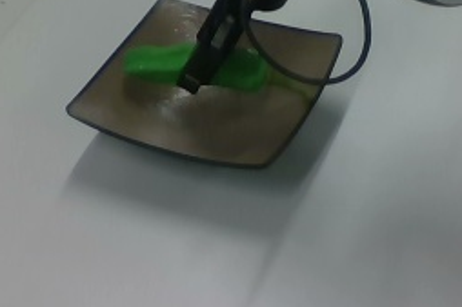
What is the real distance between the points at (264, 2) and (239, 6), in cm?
2.2
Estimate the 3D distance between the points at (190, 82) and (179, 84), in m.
0.02
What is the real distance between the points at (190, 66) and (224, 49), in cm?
5.1
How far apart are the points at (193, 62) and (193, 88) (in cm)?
4.4
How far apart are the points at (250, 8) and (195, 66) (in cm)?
8.0
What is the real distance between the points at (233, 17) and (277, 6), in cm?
3.9
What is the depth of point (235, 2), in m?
0.95
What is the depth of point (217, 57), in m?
0.96
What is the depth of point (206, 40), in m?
0.95
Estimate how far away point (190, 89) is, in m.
1.03
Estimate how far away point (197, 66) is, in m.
0.99
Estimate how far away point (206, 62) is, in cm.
97.2
